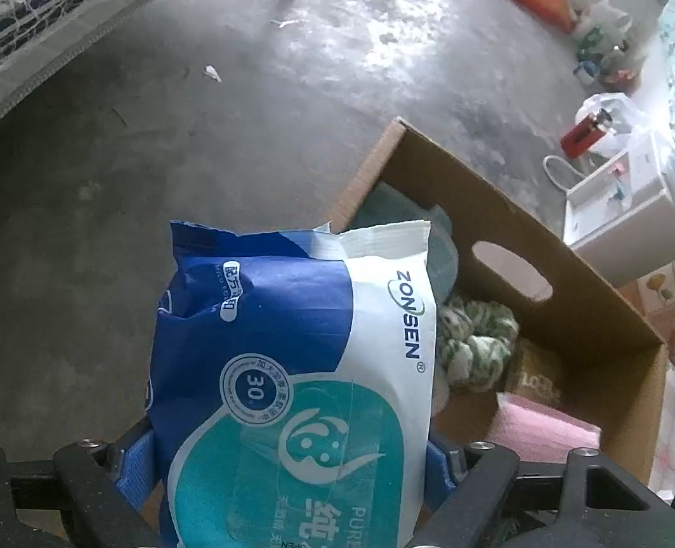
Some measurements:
Determine whether the grey concrete floor at <160, 114> is positioned at a distance of less than 2000 mm from the camera. Write 1 for yes and 0 for no.
1

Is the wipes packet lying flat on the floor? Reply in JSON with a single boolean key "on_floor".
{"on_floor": false}

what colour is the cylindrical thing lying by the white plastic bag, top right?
red

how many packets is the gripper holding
one

I'd like to know the distance between pixel <448, 278> and pixel <103, 293>.
559 mm

